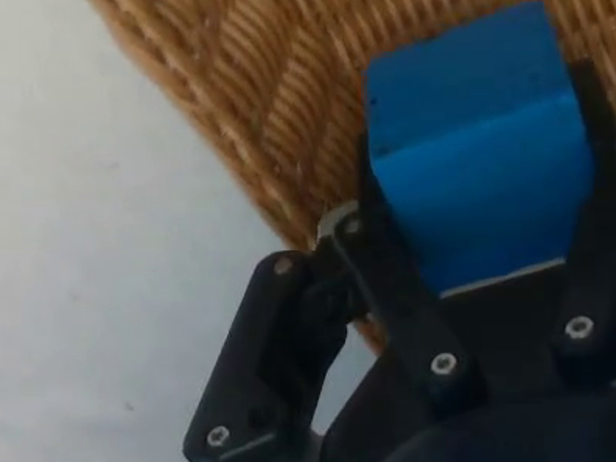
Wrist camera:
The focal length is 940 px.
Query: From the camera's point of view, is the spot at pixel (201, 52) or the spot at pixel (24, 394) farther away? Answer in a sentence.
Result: It's the spot at pixel (24, 394).
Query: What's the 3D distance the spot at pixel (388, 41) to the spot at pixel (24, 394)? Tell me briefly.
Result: Just about 25.2 cm.
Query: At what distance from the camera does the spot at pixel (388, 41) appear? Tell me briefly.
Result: 31.0 cm, roughly.
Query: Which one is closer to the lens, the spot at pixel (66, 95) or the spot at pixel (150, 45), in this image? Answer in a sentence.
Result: The spot at pixel (150, 45) is nearer.
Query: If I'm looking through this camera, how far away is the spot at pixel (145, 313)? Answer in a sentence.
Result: I'd say 41.2 cm.
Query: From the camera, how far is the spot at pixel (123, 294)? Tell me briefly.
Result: 40.6 cm or so.
